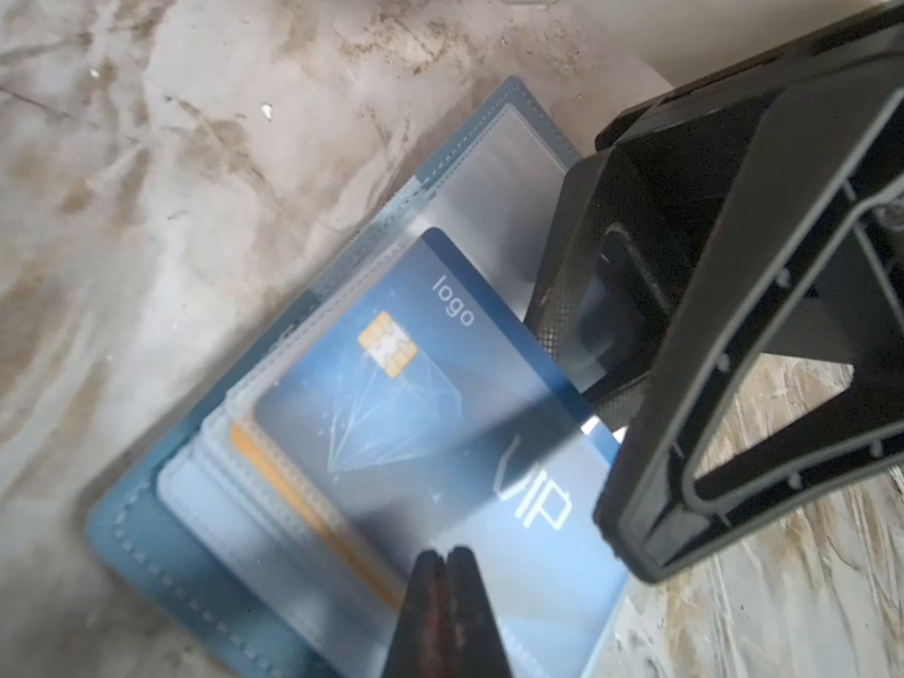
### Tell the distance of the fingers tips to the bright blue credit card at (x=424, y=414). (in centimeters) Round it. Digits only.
3

